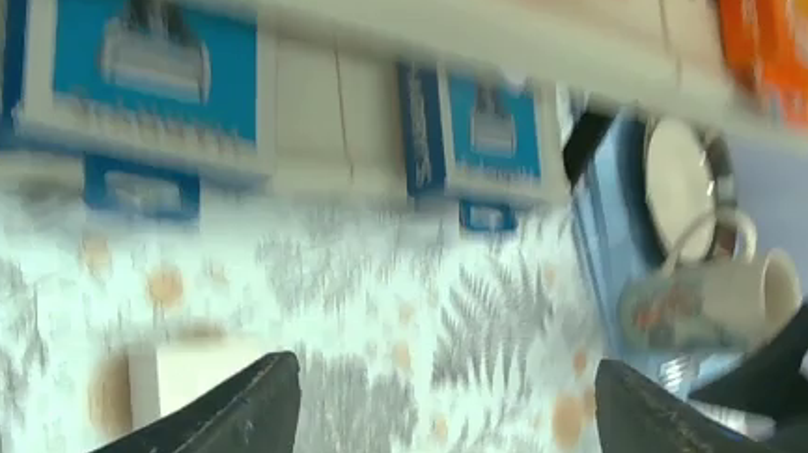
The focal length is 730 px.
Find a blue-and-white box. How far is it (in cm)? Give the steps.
Location: (137, 77)
Edge pixels: (5, 16), (273, 57)
Apparent span = √((273 - 5)² + (57 - 16)²) = 271 px
Real span ≈ 11.2 cm
Distance = focal length × real span / apparent span = 730 × 11.2 / 271 = 30.2 cm
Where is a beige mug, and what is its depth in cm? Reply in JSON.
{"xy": [730, 301], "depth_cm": 60.8}
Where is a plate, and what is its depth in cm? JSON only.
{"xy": [687, 161], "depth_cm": 81.0}
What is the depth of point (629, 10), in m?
0.27
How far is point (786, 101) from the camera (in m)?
0.36
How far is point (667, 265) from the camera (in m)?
0.68
